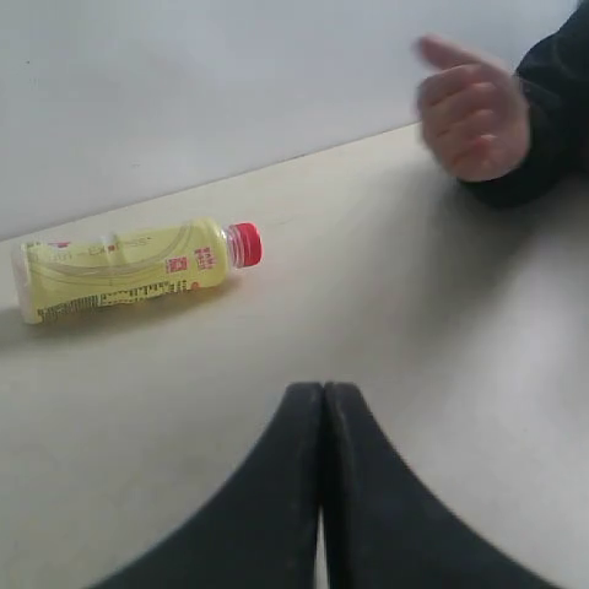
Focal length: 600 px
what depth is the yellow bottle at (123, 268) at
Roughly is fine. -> Approximately 48 cm.
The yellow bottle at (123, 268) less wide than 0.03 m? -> No.
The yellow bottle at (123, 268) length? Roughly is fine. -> Approximately 20 cm.
